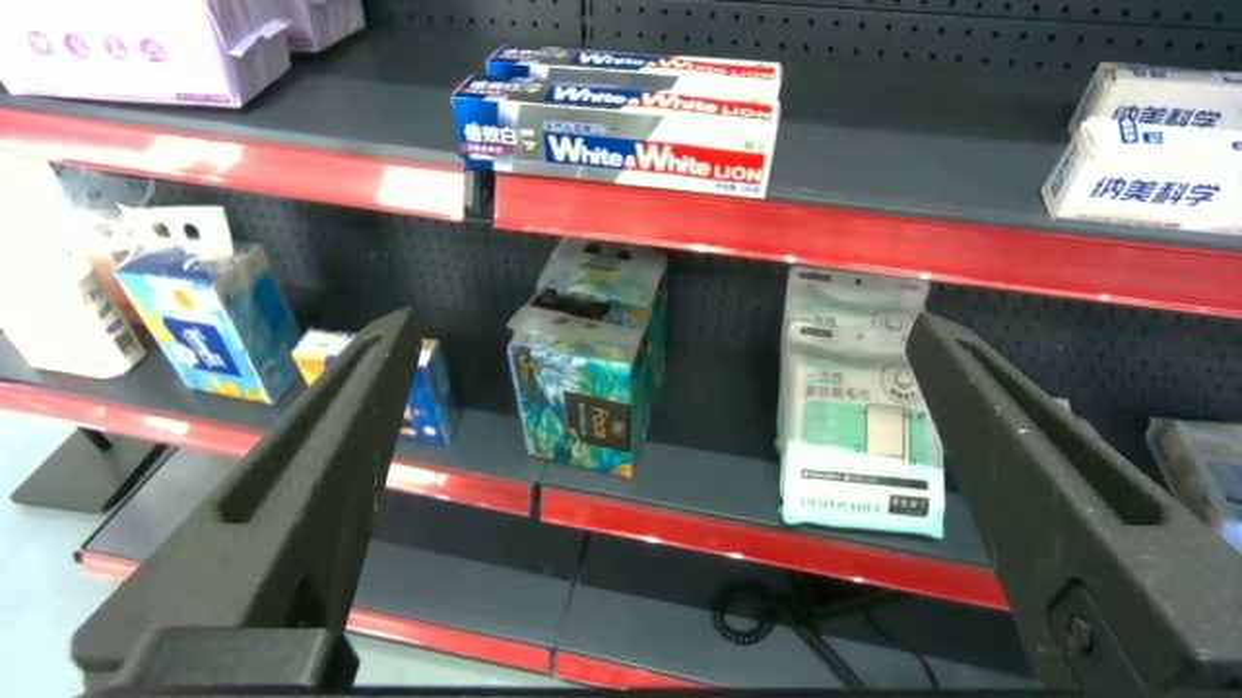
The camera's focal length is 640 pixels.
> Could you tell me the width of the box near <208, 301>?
about 16.4 centimetres
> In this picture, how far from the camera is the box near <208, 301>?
about 69.9 centimetres
